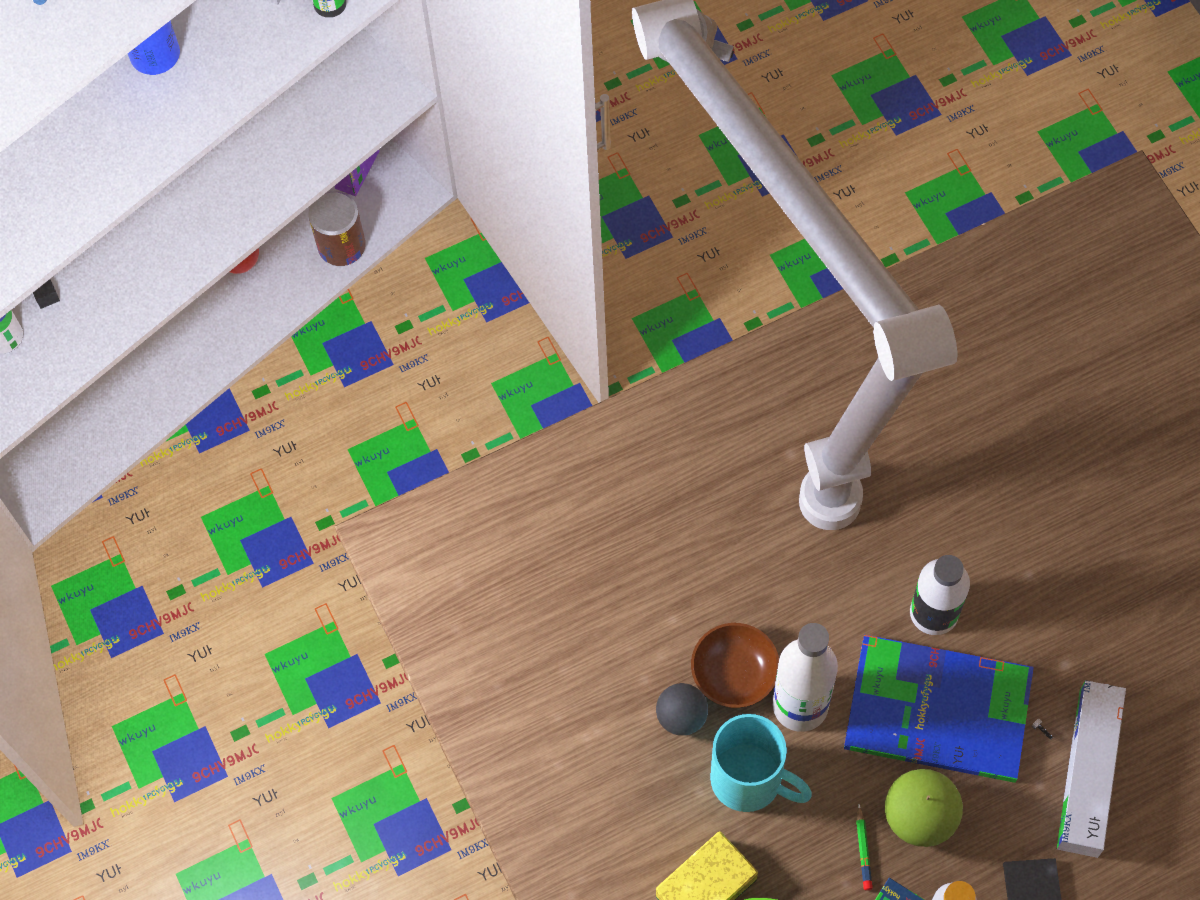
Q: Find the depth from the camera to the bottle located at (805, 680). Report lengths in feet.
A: About 7.8 feet.
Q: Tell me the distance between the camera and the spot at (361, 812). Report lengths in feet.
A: About 10.9 feet.
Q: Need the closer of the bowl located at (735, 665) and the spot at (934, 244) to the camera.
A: The bowl located at (735, 665).
